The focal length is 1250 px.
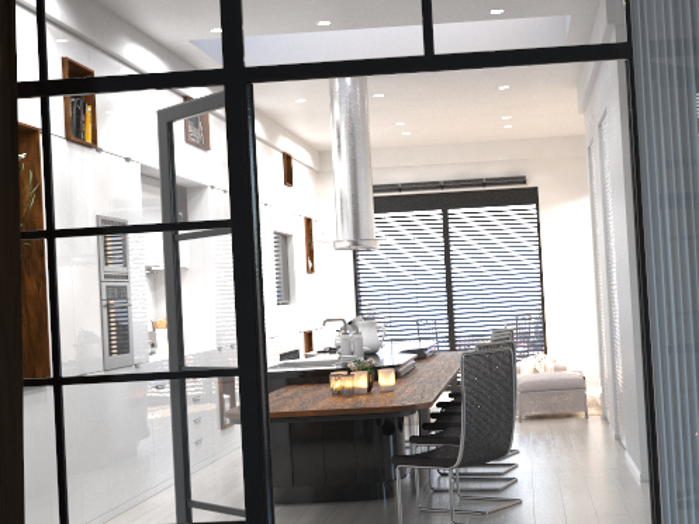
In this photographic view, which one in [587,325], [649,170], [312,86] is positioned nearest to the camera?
[649,170]

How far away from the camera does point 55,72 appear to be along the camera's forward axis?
4.45 meters

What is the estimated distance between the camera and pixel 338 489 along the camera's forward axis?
8.22m

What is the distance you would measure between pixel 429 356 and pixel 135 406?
6.49 meters

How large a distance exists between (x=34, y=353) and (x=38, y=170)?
64 cm

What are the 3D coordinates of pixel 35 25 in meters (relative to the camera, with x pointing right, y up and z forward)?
(-1.09, 0.83, 4.47)

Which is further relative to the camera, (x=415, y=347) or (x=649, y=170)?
(x=415, y=347)

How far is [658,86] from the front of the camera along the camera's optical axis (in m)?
3.90

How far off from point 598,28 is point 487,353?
2.77 metres

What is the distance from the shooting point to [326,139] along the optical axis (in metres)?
15.8

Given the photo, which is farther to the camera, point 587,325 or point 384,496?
point 587,325

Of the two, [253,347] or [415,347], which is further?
[415,347]

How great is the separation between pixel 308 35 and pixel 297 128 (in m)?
10.4

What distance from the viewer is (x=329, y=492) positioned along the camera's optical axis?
27.0 feet

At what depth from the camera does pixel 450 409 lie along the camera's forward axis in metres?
9.41

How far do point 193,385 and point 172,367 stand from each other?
0.10 meters

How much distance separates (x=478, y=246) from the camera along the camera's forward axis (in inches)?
674

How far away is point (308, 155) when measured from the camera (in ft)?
53.0

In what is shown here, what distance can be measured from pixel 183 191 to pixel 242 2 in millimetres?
690

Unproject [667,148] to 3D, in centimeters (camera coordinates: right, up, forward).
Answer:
(101, 36, 391)

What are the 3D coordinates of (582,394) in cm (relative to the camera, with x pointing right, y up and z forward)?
(234, -132, 1234)

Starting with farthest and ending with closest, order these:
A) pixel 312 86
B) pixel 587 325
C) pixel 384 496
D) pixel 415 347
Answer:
pixel 587 325 → pixel 312 86 → pixel 415 347 → pixel 384 496

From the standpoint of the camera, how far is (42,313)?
444 cm
